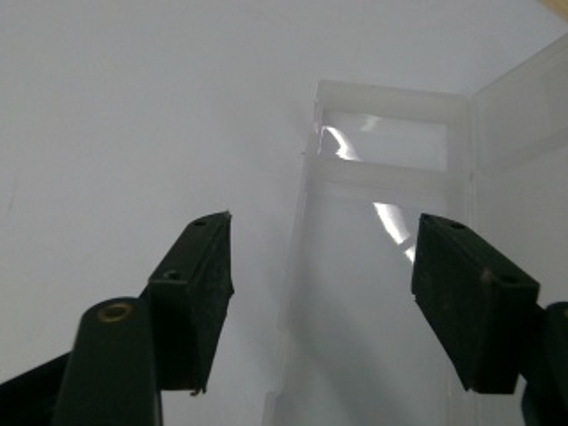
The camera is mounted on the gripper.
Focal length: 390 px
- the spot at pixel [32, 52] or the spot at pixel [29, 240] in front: The spot at pixel [29, 240].
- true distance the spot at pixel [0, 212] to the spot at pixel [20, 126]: 4.9 cm.
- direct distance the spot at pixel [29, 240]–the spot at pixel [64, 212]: 2.0 cm.
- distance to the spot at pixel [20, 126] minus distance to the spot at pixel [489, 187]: 2.9 cm.
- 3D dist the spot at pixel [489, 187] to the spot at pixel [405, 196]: 3.7 cm.
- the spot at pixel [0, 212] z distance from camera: 18.6 cm.
